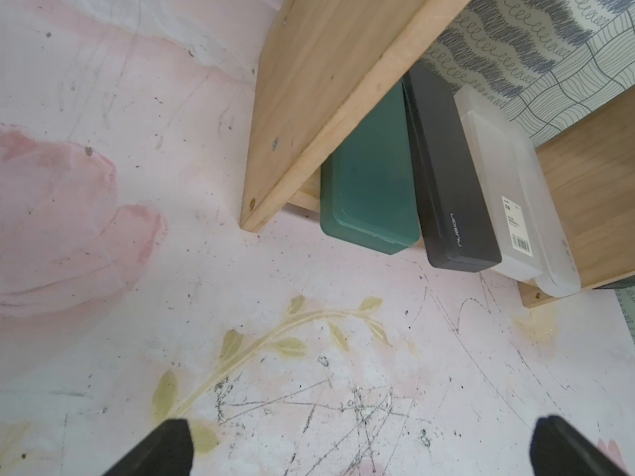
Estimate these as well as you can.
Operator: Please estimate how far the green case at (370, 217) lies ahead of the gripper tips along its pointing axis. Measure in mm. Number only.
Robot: 152
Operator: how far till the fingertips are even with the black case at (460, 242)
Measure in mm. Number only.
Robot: 189
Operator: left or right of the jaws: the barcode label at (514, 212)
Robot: right
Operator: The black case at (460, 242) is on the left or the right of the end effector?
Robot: right
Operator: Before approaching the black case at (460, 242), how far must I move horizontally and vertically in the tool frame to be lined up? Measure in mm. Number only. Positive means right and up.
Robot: [77, -47]
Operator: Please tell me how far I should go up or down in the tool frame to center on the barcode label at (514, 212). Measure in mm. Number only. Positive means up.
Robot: -61
